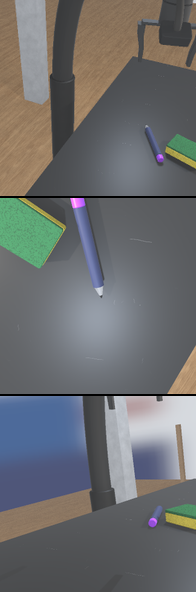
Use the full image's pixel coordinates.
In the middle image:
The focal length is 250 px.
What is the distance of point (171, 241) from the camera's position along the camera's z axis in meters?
0.334

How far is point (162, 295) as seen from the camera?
0.369m

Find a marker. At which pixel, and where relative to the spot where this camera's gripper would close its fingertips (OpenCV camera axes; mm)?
(88, 243), offset (-9, -100, 213)

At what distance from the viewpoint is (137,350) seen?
413 millimetres

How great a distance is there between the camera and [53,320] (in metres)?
0.394

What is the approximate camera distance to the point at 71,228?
0.332 metres

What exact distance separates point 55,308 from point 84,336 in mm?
66

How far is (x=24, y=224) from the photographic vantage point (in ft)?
1.006

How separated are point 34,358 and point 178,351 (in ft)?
0.798

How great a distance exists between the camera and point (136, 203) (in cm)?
31.6

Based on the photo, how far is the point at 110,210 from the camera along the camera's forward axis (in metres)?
0.321

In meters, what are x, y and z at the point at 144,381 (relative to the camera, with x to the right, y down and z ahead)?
(0.083, 0.154, 0.442)

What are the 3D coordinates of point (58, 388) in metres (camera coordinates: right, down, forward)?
(-0.071, 0.167, 0.454)

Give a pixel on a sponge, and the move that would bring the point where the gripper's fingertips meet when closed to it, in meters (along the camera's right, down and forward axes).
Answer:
(19, 227), offset (-0.092, -0.115, 0.197)

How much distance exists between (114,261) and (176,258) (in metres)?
0.086
